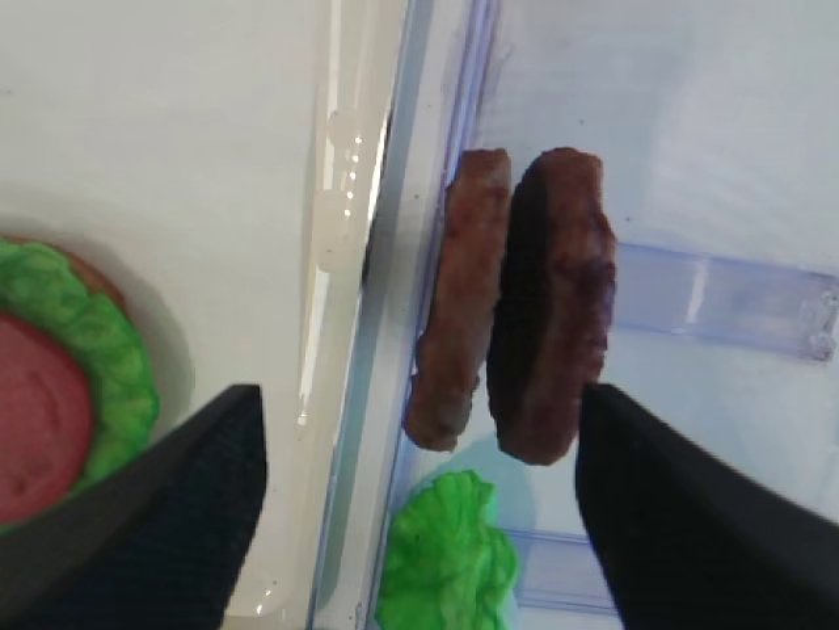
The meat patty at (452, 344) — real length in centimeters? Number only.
8.1
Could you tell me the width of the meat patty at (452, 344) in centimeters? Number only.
1.4
